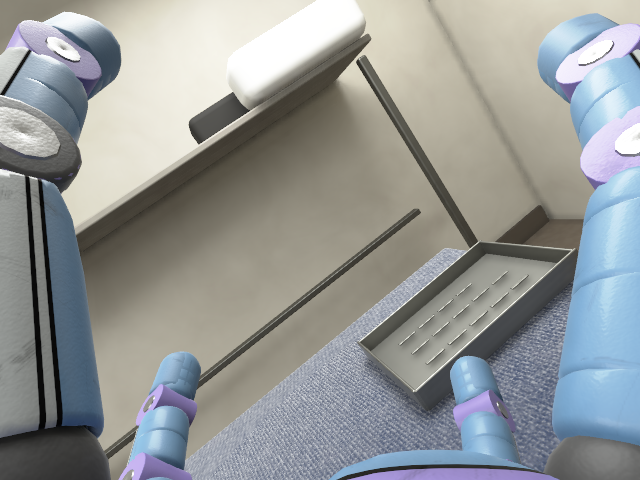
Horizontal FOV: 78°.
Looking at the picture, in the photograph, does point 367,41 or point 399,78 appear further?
point 399,78

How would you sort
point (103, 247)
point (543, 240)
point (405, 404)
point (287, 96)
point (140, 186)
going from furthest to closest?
point (543, 240) > point (103, 247) > point (287, 96) > point (140, 186) > point (405, 404)

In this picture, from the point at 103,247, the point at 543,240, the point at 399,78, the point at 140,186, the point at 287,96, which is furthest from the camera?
the point at 543,240

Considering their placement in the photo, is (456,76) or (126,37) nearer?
(126,37)

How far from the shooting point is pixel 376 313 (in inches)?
40.99

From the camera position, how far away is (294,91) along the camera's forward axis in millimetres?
1529

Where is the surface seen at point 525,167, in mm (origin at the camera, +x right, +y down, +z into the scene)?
(1222, -431, 2349)

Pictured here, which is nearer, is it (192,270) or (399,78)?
(192,270)

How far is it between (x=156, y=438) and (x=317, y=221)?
1.924 meters

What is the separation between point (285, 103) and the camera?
5.462 ft

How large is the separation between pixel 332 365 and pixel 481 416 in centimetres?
80.5

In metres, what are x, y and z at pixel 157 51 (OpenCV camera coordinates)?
(-0.754, -0.875, 1.834)

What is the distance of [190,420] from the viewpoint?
18.5cm

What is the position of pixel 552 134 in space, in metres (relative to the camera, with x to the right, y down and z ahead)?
(1.203, -0.546, 2.043)

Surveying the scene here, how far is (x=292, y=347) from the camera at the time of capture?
2080 mm

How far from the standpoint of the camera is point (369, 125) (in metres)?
2.120

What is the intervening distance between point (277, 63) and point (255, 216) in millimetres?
782

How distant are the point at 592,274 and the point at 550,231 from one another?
8.589ft

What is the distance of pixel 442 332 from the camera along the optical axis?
776 mm

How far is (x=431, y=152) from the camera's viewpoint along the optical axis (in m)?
2.224

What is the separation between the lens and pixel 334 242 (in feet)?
6.913

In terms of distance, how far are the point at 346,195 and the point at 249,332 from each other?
2.868ft

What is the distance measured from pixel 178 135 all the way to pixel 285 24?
0.754 meters
